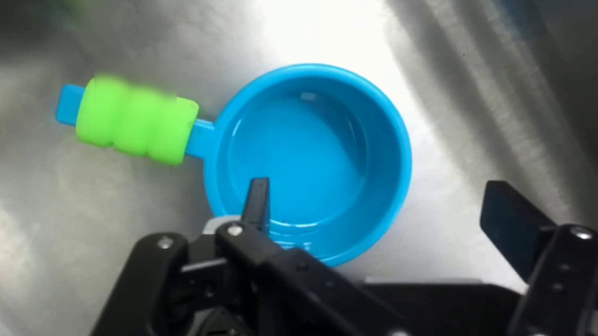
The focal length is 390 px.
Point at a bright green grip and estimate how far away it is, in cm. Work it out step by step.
Location: (135, 122)
Edge pixels: (124, 152), (144, 86)
Size in pixels = √((144 − 124)² + (152 − 86)²) = 69 px
Physical size ≈ 3.5 cm
Distance from the camera = focal length × physical size / size in pixels = 390 × 3.5 / 69 = 19.8 cm
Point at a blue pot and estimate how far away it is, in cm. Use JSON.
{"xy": [306, 154], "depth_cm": 24.7}
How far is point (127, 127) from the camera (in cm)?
18.9
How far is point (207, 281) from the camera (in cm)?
11.3
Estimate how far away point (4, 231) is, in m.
0.232
